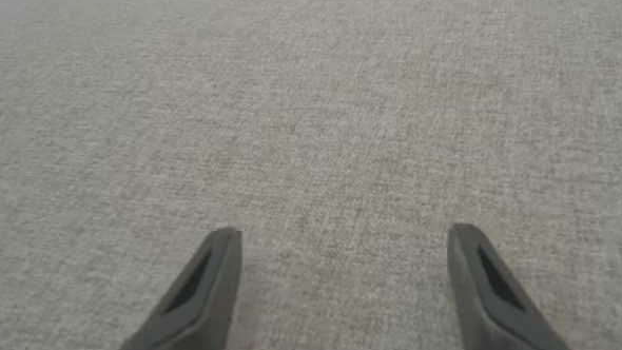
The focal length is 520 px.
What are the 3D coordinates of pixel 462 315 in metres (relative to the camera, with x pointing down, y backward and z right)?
(0.024, -0.086, 0.026)

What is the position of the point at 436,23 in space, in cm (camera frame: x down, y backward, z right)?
(-5.3, -18.6, 4.5)

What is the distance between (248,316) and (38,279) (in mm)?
52

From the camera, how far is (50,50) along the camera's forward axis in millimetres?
233

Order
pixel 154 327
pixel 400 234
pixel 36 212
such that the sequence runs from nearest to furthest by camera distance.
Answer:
pixel 154 327, pixel 400 234, pixel 36 212

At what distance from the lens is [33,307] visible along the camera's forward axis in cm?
11.3

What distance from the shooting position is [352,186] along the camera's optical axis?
12.2 centimetres

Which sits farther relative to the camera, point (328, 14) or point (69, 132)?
point (328, 14)

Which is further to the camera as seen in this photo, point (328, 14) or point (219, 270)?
point (328, 14)

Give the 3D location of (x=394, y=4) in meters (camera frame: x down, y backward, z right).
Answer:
(-0.067, -0.211, 0.034)

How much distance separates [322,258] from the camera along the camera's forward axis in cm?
10.7

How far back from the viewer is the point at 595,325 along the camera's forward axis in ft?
0.272

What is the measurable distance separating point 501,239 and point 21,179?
12.9cm

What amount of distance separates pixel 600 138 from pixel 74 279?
0.411 feet

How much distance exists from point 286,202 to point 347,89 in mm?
50

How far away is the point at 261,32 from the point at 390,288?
0.134 meters

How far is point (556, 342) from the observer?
0.234ft

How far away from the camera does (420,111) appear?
14.1 cm

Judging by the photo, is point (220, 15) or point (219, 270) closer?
point (219, 270)

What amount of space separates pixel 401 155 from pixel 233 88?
0.219 feet

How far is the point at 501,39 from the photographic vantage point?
167 mm

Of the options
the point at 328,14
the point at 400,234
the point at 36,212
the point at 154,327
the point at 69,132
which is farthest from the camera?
the point at 328,14

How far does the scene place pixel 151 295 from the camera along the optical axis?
109mm
